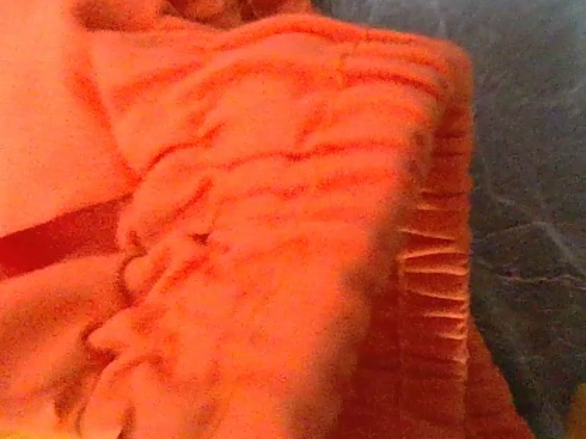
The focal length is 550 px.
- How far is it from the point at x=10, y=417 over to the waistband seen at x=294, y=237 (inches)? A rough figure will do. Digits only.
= 2
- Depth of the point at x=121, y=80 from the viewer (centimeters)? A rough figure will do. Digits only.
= 8
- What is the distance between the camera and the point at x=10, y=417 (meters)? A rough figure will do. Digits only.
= 0.07
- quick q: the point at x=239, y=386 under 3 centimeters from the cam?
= no
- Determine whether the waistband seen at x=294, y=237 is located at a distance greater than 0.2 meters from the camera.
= no
